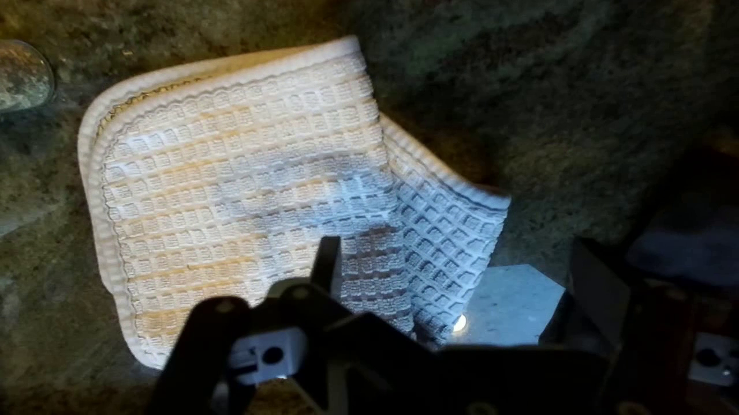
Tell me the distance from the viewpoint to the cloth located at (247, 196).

It's 27.2 centimetres away.

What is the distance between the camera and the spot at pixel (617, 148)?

About 27.1 centimetres from the camera.

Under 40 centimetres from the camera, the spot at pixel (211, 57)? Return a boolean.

True

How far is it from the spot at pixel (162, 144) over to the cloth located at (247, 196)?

It's about 6.7 centimetres.

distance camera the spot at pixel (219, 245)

28.1 centimetres or so.

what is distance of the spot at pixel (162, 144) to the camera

About 27.7 centimetres.

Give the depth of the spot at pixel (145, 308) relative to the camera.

It's about 28.5 centimetres away.

